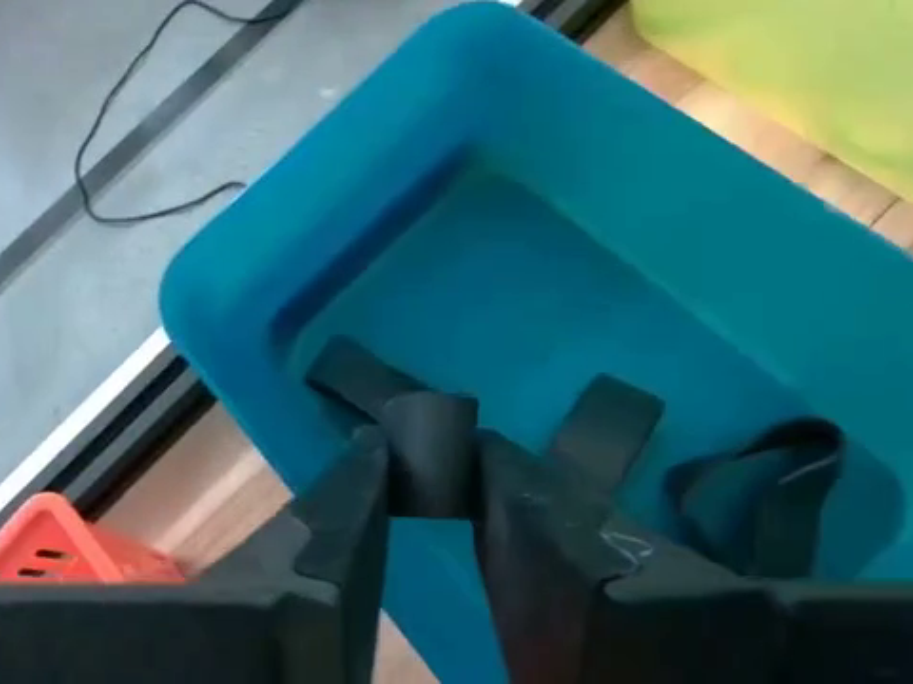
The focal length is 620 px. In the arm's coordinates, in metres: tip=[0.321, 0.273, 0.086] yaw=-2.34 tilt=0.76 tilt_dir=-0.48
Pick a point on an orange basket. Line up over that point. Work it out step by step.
Orange basket: at (52, 550)
Spot straight below the gripper: (429, 454)
Error right in the picture ≈ -0.116 m
Error up in the picture ≈ -0.012 m
Picture right, in the arm's axes = (cos(yaw), sin(yaw)) = (cos(-2.34), sin(-2.34)) = (-0.696, -0.718)
Picture up, in the arm's axes = (-sin(yaw), cos(yaw)) = (0.718, -0.696)
Move = error right × picture right + error up × picture up = -0.116 × (-0.696, -0.718) + (-0.012) × (0.718, -0.696) = (0.072, 0.092) m
New position = tip + move = (0.321, 0.273) + (0.072, 0.092) = (0.393, 0.365) m
Length of the move = √(0.072² + 0.092²) = 0.117 m
Lined up before moving (within 0.02 m)? 0.117 ≥ 0.02, so no
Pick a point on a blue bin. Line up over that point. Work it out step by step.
Blue bin: at (508, 225)
Spot straight below the gripper: (429, 454)
Error right in the picture ≈ 0.016 m
Error up in the picture ≈ 0.092 m
Picture right, in the arm's axes = (cos(yaw), sin(yaw)) = (cos(-2.34), sin(-2.34)) = (-0.696, -0.718)
Picture up, in the arm's axes = (-sin(yaw), cos(yaw)) = (0.718, -0.696)
Move = error right × picture right + error up × picture up = 0.016 × (-0.696, -0.718) + 0.092 × (0.718, -0.696) = (0.055, -0.076) m
New position = tip + move = (0.321, 0.273) + (0.055, -0.076) = (0.376, 0.197) m
Length of the move = √(0.055² + (-0.076)²) = 0.094 m
Lined up before moving (within 0.02 m)? 0.094 ≥ 0.02, so no
